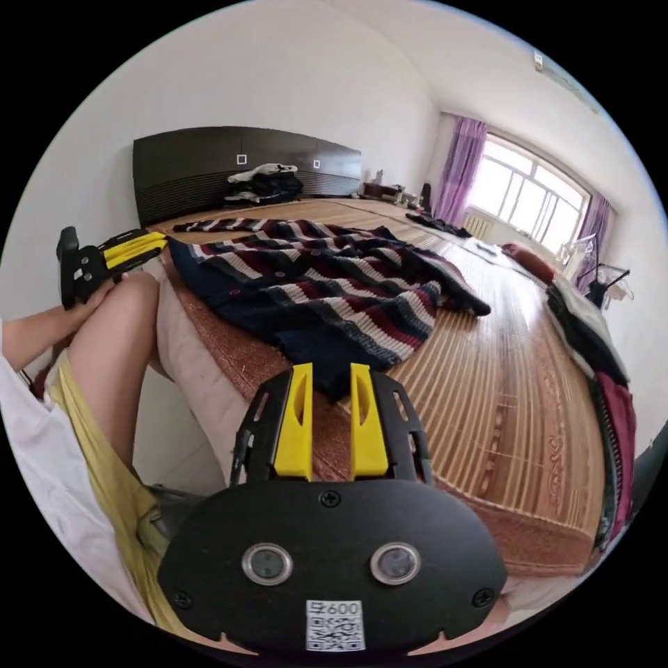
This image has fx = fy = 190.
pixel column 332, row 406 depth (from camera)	7.2 in.
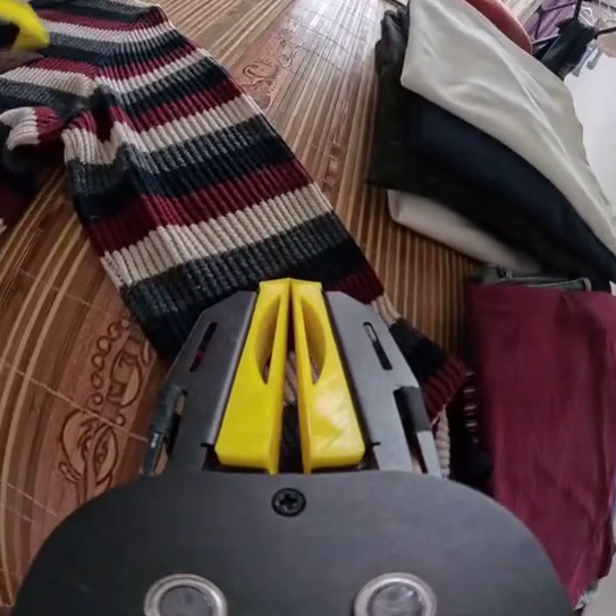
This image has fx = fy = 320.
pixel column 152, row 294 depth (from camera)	7.6 in.
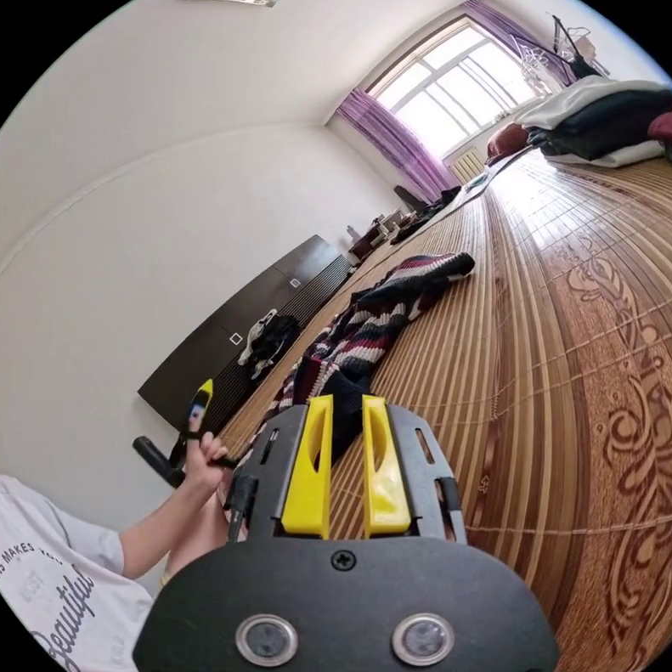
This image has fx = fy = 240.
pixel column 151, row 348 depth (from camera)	58.0 in.
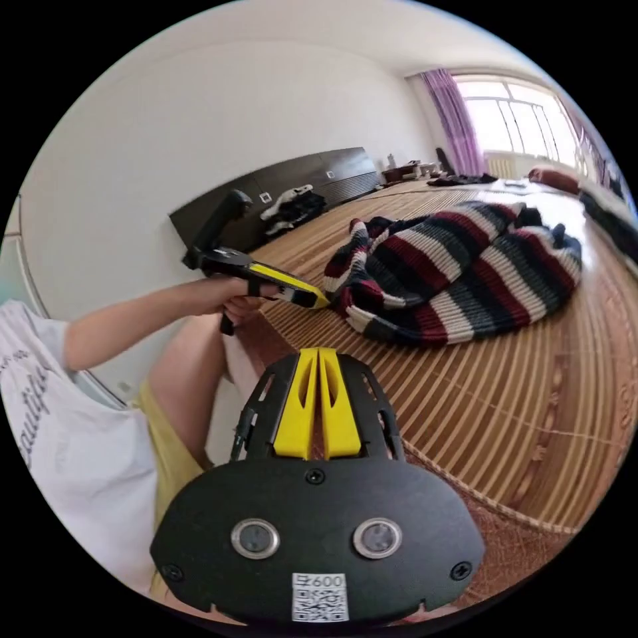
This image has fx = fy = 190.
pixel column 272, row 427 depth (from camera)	2.5 in.
